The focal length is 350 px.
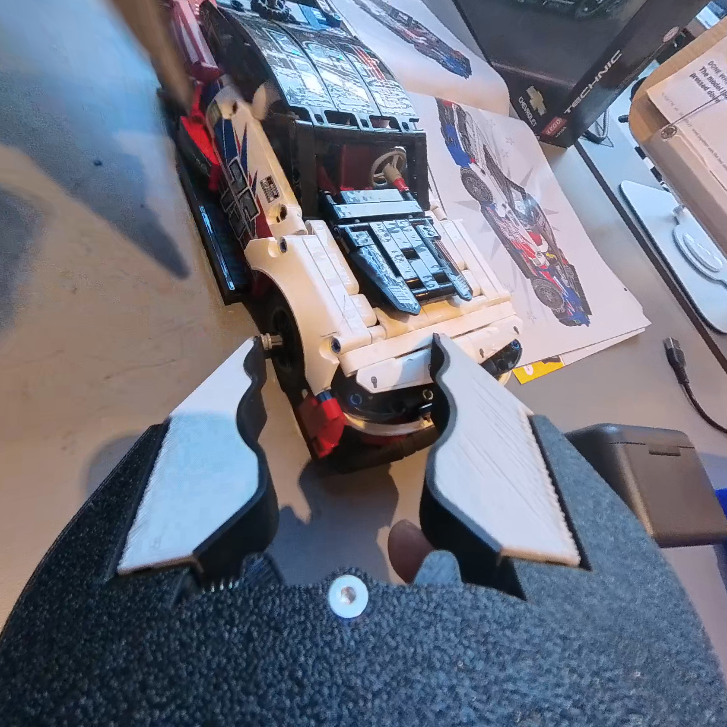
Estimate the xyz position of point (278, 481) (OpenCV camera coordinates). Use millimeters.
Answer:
(-38, 53, 150)

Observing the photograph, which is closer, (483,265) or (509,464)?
(509,464)

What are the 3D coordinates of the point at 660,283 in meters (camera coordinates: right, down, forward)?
(0.320, -0.086, 0.392)

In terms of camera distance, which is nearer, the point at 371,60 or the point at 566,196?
the point at 371,60

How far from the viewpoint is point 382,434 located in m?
0.140

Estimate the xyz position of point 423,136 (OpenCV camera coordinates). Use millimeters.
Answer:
(30, -117, 185)

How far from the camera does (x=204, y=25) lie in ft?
0.584

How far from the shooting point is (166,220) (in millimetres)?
184

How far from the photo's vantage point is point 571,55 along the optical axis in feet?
1.238

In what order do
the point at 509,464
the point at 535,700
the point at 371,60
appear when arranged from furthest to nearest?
the point at 371,60 → the point at 509,464 → the point at 535,700

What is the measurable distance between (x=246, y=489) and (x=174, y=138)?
0.760ft

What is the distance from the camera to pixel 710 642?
0.207 meters

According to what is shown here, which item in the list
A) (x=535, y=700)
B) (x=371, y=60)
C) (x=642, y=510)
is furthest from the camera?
(x=371, y=60)

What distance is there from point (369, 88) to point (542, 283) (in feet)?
0.643

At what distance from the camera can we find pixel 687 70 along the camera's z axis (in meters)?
0.366

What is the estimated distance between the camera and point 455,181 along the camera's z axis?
0.921 ft

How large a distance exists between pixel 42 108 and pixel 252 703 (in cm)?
27.4

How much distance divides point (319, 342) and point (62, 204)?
148 mm

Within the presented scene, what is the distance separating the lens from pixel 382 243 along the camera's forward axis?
15.5 cm

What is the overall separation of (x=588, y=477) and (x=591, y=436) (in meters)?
0.130

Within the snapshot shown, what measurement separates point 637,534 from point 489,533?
28 millimetres

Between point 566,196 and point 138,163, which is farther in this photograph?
point 566,196

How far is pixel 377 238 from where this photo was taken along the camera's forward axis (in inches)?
6.16
